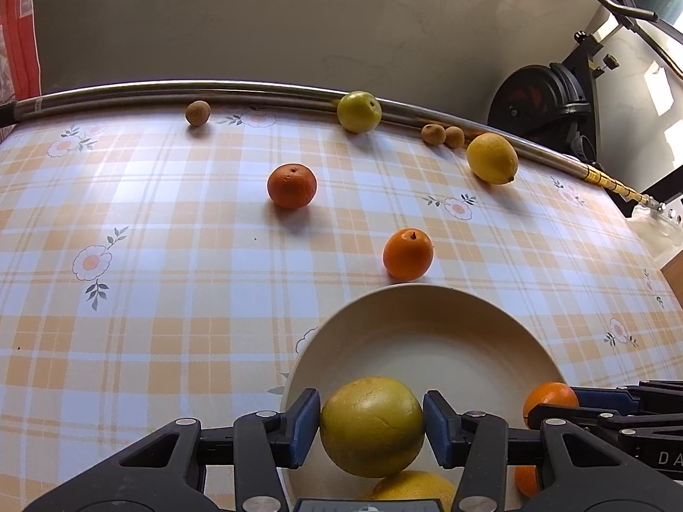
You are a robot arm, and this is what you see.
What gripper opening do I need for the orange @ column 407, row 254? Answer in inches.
1.5 in
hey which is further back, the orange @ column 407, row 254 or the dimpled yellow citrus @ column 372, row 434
the orange
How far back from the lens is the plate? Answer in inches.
9.5 in
